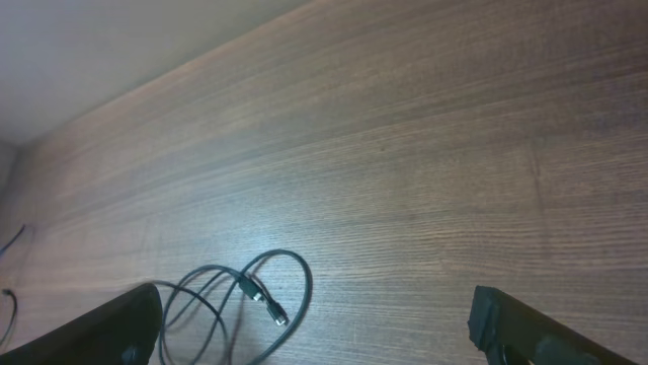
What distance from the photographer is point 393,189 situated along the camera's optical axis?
1.007ft

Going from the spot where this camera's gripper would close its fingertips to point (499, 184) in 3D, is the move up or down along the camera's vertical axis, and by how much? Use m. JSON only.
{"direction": "up", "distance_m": 0.033}

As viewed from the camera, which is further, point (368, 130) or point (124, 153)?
point (124, 153)

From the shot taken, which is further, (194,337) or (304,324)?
(194,337)

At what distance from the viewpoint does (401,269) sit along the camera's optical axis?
0.279 m

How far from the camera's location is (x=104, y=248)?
508mm

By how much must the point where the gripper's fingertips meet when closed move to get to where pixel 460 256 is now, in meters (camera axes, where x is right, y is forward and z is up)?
(0.111, 0.165, -0.024)

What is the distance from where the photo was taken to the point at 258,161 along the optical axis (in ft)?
1.330

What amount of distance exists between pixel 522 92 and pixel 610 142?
74mm

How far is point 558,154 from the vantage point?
0.250 metres

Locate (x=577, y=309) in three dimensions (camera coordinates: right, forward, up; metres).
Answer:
(0.170, 0.215, -0.085)

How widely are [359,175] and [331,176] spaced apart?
0.105 ft

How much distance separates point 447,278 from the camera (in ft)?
0.851

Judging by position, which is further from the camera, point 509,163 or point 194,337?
point 194,337

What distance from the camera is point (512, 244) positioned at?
0.245 meters

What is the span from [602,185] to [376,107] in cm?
20.0

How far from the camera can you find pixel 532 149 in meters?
0.260

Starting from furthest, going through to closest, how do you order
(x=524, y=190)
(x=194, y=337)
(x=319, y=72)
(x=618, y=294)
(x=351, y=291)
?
(x=319, y=72) → (x=194, y=337) → (x=351, y=291) → (x=524, y=190) → (x=618, y=294)

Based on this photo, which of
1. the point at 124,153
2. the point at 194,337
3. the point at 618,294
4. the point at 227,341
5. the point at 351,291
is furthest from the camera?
the point at 124,153

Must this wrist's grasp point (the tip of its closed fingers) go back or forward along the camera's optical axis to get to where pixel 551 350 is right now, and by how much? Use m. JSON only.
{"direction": "back", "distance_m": 0.029}

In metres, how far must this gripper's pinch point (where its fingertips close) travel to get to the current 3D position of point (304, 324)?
0.232

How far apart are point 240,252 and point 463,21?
34.0 centimetres

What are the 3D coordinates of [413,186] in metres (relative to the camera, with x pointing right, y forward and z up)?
(0.084, 0.298, -0.004)

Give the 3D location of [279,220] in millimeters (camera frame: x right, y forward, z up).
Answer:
(-44, 359, -42)

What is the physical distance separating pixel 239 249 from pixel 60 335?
31.8cm

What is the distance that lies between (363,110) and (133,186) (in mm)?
399

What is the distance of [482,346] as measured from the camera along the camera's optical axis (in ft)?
0.299
